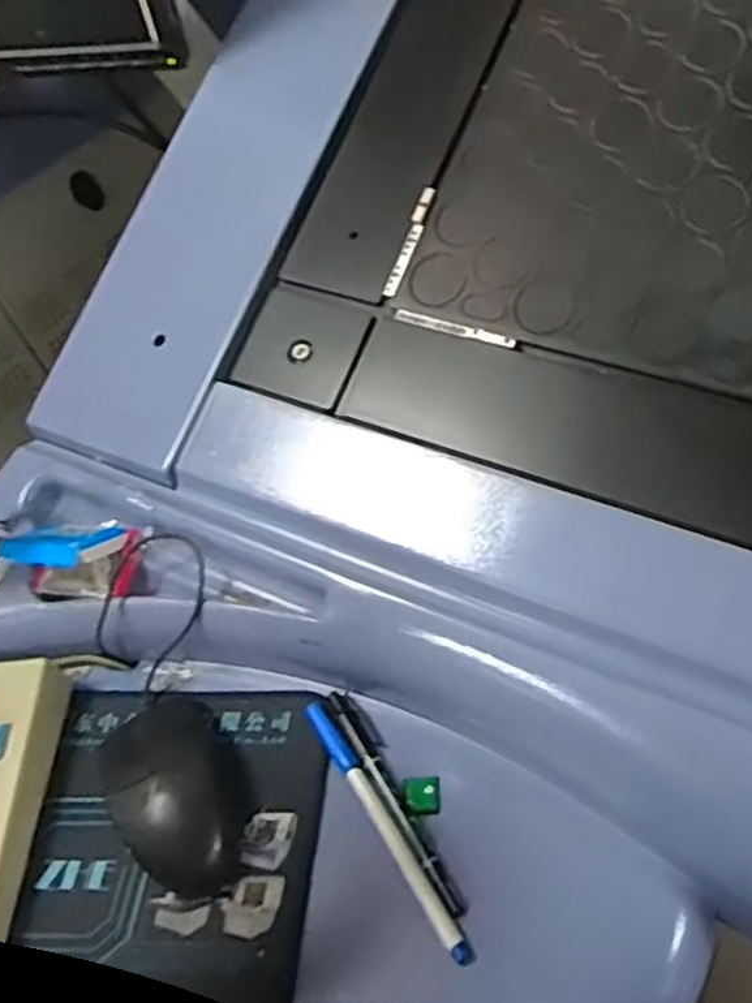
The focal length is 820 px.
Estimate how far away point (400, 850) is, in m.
0.433
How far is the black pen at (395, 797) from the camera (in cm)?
44.9
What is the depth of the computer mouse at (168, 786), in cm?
45.2
